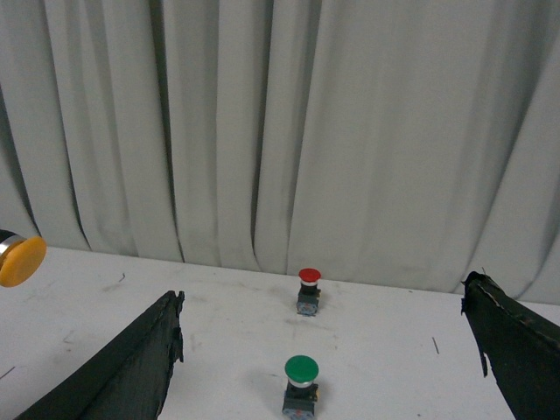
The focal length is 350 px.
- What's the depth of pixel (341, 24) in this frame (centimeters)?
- That's 52.2 centimeters.
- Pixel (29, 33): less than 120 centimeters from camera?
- Yes
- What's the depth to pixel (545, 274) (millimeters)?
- Approximately 618 millimeters.
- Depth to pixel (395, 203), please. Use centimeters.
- 61.5 centimeters from the camera.
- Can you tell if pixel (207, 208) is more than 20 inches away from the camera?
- Yes
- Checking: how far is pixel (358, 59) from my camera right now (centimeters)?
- The camera is 53.8 centimeters from pixel (358, 59).
